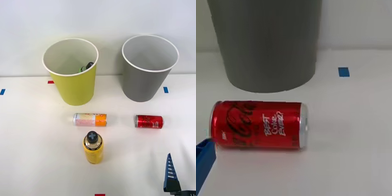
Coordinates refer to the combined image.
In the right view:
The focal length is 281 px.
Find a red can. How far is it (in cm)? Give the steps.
Position in the image: (258, 125)
Opposite edges: (209, 124), (306, 126)
Apparent span = √((306 - 209)² + (126 - 124)²) = 97 px
Real span ≈ 10.6 cm
Distance from the camera = focal length × real span / apparent span = 281 × 10.6 / 97 = 30.7 cm
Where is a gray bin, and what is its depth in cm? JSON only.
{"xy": [262, 11], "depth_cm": 37.8}
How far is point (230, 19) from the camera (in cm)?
39.0
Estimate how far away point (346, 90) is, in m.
0.452
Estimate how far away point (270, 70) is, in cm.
42.6
